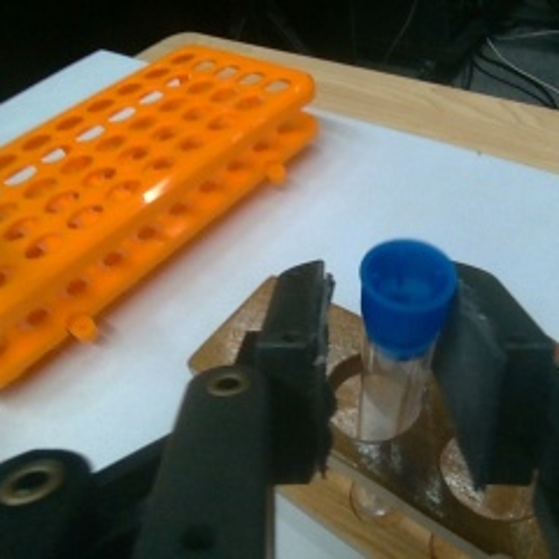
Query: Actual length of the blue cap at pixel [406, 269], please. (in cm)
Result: 2 centimeters
